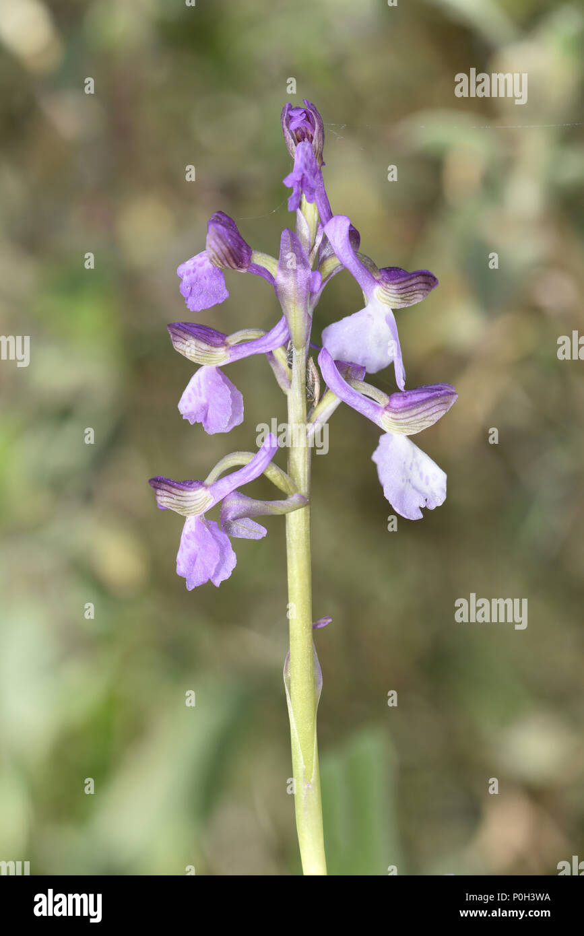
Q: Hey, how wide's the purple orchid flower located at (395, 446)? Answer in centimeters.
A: 1.5 centimeters.
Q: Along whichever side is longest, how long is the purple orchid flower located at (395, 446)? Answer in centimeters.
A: 2.8 centimeters.
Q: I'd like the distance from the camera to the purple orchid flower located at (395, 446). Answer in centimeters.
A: 15.9 centimeters.
